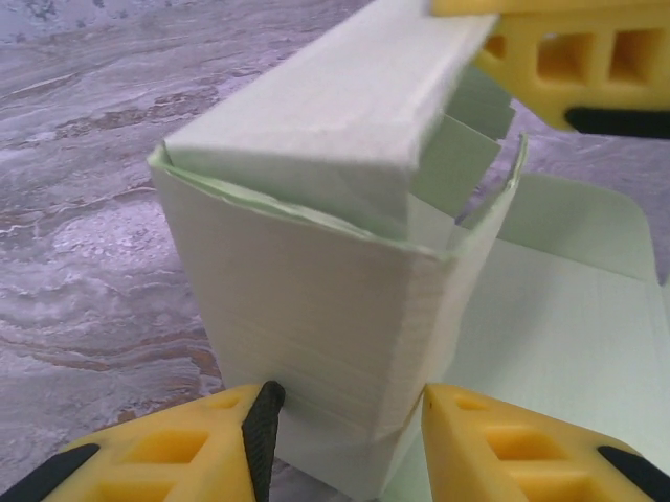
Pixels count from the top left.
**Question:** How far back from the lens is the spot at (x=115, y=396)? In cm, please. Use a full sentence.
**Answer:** The spot at (x=115, y=396) sits 14.7 cm from the camera.

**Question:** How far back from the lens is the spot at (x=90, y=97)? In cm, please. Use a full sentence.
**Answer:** The spot at (x=90, y=97) sits 31.6 cm from the camera.

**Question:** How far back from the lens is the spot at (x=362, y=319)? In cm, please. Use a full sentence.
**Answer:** The spot at (x=362, y=319) sits 6.8 cm from the camera.

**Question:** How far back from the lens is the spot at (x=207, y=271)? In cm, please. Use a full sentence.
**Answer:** The spot at (x=207, y=271) sits 7.7 cm from the camera.

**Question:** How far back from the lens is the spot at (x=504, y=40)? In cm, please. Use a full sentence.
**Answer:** The spot at (x=504, y=40) sits 8.6 cm from the camera.

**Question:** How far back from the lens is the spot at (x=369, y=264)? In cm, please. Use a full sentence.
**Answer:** The spot at (x=369, y=264) sits 6.0 cm from the camera.

